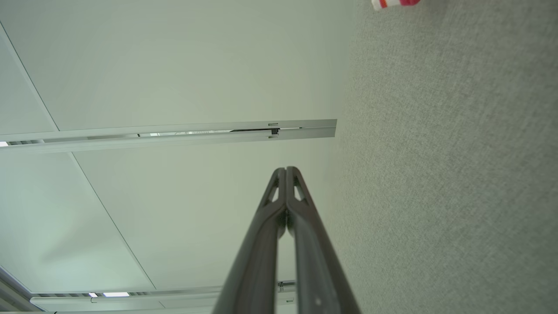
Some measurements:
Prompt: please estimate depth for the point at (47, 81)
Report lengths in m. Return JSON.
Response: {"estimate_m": 0.666}

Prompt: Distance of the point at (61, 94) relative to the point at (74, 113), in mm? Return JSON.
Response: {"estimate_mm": 69}

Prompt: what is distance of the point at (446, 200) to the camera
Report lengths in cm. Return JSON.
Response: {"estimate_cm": 15.6}

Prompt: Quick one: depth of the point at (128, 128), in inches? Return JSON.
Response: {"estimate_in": 29.4}

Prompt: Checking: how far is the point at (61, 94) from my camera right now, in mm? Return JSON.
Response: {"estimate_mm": 688}

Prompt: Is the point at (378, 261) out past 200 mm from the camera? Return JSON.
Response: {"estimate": true}

